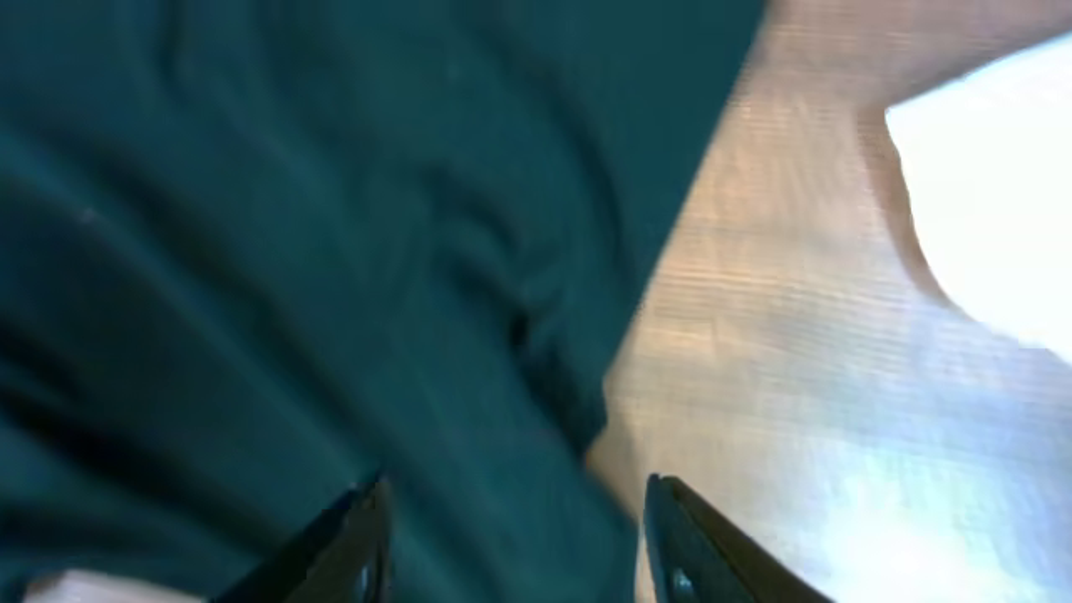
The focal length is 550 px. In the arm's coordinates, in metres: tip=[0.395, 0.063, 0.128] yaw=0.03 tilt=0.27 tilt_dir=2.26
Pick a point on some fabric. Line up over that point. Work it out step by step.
Fabric: at (344, 191)
Where the gripper would land: (586, 319)
Gap right in the image ≈ -0.105 m
Gap up in the image ≈ 0.050 m
Image right, in the arm's axes = (cos(yaw), sin(yaw)) = (cos(0.03), sin(0.03)) = (1.000, 0.030)
Image up, in the arm's axes = (-sin(yaw), cos(yaw)) = (-0.030, 1.000)
Move = gap right * image right + gap up * image up = -0.105 * (1.000, 0.030) + 0.050 * (-0.030, 1.000) = (-0.106, 0.047) m
Target = tip + move = (0.395, 0.063) + (-0.106, 0.047) = (0.289, 0.110) m
Length of the move = sqrt((-0.106)^2 + 0.047^2) = 0.116 m
Lined up before the move (within 0.02 m)? 0.116 >= 0.02, so no
